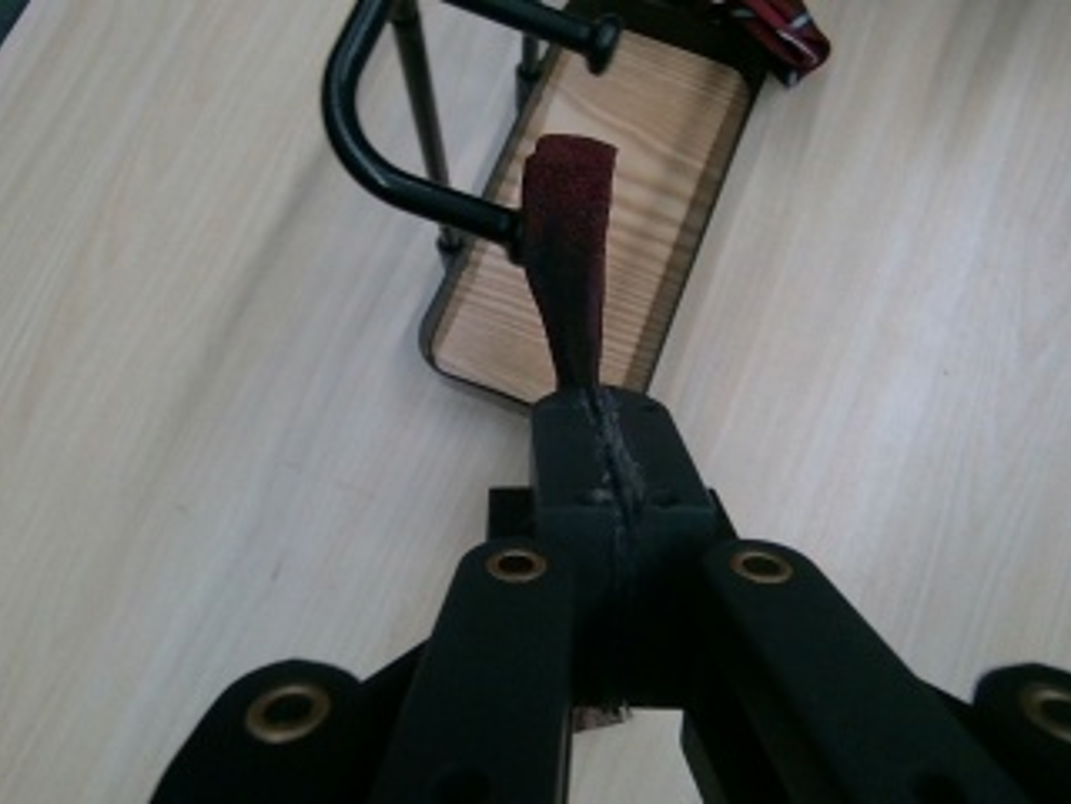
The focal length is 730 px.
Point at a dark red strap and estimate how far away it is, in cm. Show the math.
Position in the image: (567, 216)
Edge pixels: (522, 258), (603, 263)
Apparent size = sqrt((603 - 522)**2 + (263 - 258)**2) = 81 px
True size ~ 1.4 cm
Depth = focal length * true size / apparent size = 730 * 1.4 / 81 = 12.6 cm
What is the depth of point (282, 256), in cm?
34.7
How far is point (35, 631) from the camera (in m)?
0.32
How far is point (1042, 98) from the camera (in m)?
0.36
